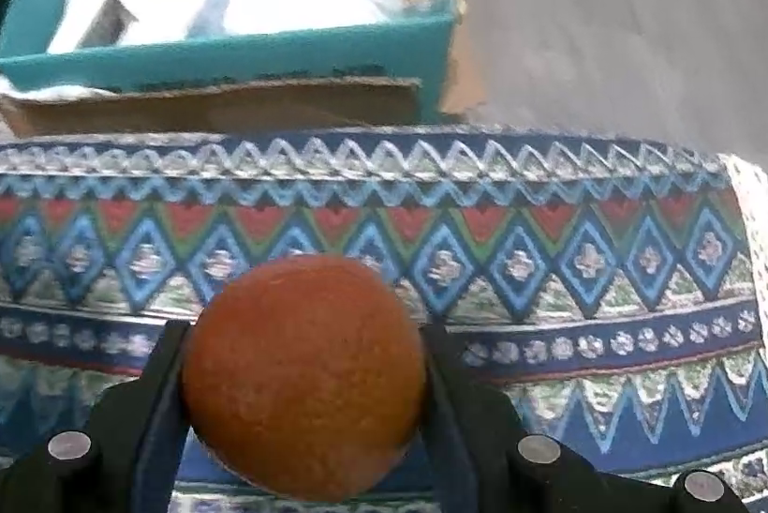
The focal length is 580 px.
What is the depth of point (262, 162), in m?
0.28
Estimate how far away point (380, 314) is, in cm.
9.7
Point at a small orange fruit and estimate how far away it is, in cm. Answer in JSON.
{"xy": [304, 376], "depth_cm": 8.8}
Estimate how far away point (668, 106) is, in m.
0.78
